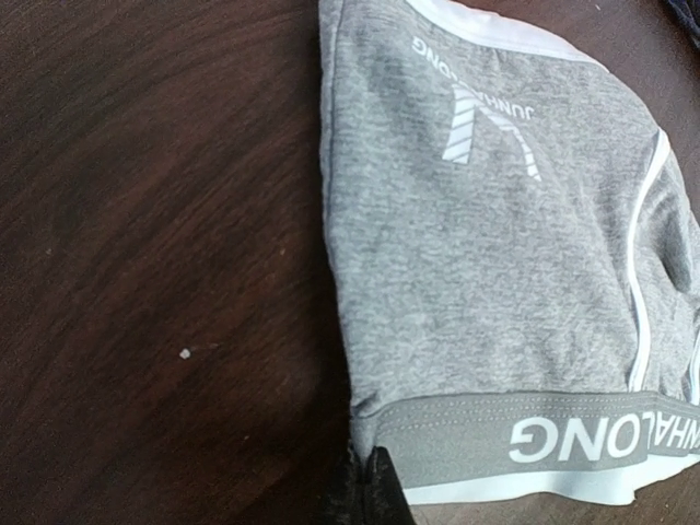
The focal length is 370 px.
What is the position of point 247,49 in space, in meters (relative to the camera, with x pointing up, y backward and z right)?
(0.072, -0.099, -0.036)

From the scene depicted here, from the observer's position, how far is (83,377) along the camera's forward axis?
0.077m

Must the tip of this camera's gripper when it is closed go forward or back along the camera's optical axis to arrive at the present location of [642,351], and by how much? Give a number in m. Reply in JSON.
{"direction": "forward", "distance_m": 0.023}

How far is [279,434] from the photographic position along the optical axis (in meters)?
0.092

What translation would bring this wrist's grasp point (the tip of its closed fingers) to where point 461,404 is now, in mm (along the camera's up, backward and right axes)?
(16, -5, 28)

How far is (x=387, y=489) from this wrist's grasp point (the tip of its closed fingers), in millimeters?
24

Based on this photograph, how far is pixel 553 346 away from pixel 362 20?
11.7 centimetres

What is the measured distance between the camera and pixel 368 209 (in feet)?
0.306

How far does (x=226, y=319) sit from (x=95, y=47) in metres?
0.102

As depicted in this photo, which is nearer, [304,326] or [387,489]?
[387,489]

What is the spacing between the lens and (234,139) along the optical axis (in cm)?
9.6

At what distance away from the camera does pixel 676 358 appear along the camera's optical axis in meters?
0.134

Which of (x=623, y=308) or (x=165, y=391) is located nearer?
(x=165, y=391)

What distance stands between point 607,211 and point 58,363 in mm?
186

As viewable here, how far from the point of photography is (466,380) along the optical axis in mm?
99

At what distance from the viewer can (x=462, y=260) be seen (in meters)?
0.100

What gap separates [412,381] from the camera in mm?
95

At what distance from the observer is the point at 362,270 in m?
0.093

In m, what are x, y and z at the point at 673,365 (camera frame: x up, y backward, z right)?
(-0.045, -0.133, 0.155)

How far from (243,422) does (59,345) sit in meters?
0.056

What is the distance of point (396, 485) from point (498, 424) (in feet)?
0.149

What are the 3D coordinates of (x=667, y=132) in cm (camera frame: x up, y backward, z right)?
(9.7, -17.9, 21.2)

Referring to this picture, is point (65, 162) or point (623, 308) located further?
point (623, 308)

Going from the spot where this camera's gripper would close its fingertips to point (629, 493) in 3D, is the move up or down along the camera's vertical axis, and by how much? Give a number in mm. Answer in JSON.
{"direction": "down", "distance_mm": 48}

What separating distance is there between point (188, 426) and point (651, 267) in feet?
0.603
